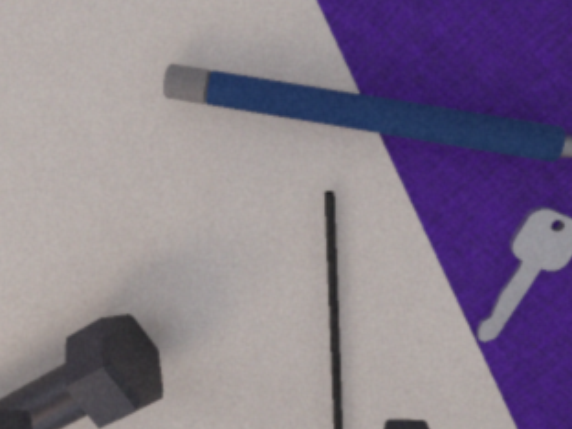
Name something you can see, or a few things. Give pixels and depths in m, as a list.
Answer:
- pen [378, 114]: 0.172 m
- bolt [94, 382]: 0.182 m
- key [534, 257]: 0.197 m

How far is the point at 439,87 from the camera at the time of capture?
18.0 centimetres

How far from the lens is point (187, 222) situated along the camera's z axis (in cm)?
19.6

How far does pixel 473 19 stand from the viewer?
173 millimetres

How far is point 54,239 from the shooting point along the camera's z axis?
199 millimetres

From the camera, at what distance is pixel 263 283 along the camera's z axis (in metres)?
0.205

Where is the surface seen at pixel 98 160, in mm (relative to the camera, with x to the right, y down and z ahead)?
(-62, -18, 188)

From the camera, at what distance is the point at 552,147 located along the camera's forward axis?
0.176 meters

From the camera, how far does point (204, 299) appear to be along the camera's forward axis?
0.207 m

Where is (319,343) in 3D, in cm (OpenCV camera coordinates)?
(1.1, 4.5, 21.3)

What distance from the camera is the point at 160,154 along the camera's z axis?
188 mm
